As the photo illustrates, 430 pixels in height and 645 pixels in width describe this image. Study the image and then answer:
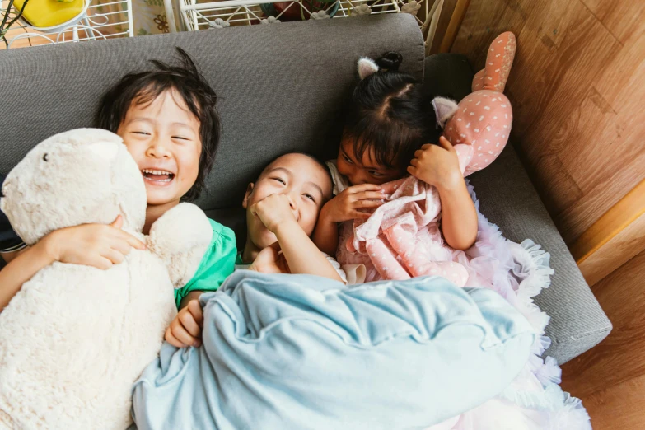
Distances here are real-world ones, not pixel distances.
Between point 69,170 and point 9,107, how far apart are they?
1.54 feet

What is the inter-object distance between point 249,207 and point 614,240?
2.78ft

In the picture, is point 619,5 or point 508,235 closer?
point 619,5

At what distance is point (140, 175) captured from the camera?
0.72 metres

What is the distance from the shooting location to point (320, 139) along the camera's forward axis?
3.73 feet

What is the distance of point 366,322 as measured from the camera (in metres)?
0.60

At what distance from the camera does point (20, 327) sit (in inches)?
23.1

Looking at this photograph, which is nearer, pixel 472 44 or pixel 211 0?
pixel 472 44

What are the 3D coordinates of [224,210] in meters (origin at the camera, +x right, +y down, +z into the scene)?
(-0.29, -0.01, 1.24)

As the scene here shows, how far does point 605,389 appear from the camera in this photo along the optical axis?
117 cm

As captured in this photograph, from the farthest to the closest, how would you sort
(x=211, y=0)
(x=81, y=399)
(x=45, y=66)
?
(x=211, y=0) → (x=45, y=66) → (x=81, y=399)

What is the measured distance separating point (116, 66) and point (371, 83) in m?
0.60

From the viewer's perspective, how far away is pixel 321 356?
0.57 m

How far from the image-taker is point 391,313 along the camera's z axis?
23.9 inches

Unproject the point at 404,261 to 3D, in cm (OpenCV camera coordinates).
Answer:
(18, 10, 93)

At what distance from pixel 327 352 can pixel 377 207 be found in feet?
1.53

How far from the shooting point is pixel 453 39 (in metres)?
1.37

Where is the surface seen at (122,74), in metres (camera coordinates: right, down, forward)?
(-0.47, -0.33, 0.97)

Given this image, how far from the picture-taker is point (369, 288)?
64 centimetres

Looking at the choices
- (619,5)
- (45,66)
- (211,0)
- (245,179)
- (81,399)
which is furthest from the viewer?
(211,0)

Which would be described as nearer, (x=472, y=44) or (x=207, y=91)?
(x=207, y=91)

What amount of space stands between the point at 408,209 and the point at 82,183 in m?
0.67

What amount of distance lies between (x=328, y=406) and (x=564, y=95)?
0.82 metres
